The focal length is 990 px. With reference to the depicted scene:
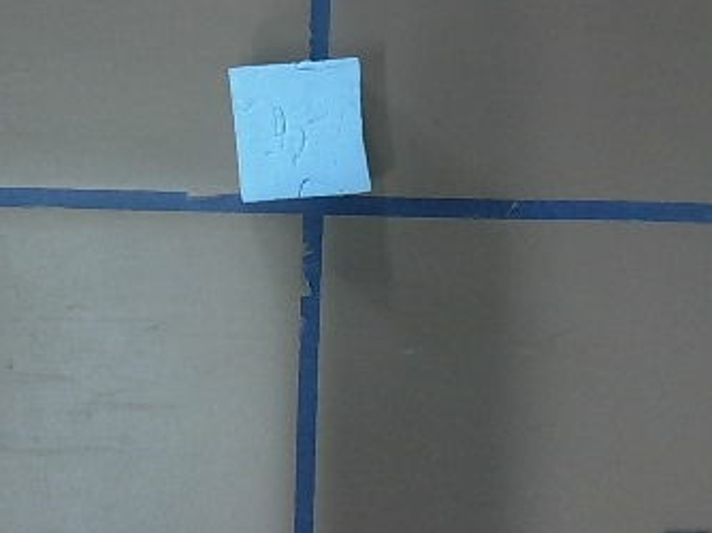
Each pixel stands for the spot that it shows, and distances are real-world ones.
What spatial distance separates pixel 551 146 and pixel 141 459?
0.850ft

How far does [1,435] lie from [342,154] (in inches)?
8.98

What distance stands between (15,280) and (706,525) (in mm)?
372

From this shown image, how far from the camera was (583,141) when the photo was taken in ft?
1.641

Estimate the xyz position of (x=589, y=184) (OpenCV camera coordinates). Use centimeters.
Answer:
(11.6, -4.1, 50.3)

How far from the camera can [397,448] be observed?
0.511 metres

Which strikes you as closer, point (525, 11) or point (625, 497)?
point (525, 11)

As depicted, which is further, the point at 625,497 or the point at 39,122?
the point at 625,497

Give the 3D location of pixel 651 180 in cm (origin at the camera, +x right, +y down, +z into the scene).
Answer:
(14.7, -4.4, 50.6)

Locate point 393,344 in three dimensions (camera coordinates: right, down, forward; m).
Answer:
(0.018, 0.039, 0.505)

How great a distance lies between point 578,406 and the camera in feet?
1.695

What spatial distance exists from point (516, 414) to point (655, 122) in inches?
6.37

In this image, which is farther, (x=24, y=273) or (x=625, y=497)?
(x=625, y=497)

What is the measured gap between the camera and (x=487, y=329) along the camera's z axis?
1.666 ft

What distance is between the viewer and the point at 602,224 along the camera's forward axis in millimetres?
506

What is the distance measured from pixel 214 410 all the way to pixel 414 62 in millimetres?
201

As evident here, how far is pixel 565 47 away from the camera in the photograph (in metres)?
0.494

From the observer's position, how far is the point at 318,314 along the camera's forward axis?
50.0 cm

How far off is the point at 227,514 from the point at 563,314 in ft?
0.651

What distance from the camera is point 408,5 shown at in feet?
1.589

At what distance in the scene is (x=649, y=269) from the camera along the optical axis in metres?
0.511
